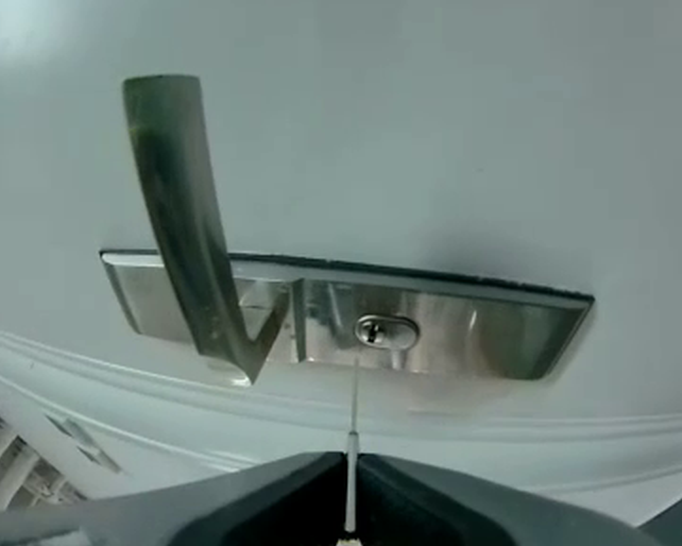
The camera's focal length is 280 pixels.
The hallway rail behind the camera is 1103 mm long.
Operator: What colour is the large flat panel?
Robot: Pale grey or off-white.
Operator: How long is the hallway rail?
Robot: 1103 mm.
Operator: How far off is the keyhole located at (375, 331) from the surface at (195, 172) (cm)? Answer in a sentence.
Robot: The straight-line distance between the surface at (195, 172) and the keyhole located at (375, 331) is 12.0 cm.
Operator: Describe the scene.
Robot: A wrist or gripper camera looks closely at a pale door with a shiny metal lever handle and a long backing plate that has a lock cylinder in it. Dark and grey gripper parts show at the bottom edge, with a thin pale rod pointing up between them. Moulded trim runs across the lower part of the view.
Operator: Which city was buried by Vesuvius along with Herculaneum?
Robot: Pompeii was buried when Vesuvius erupted in AD 79.
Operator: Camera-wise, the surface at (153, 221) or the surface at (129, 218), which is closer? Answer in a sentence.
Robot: Of the surface at (129, 218) and the surface at (153, 221), the one nearer the lens is the surface at (153, 221).
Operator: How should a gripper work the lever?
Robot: Hold it near its free end and turn it gently about its pivot, without forcing it if it resists.
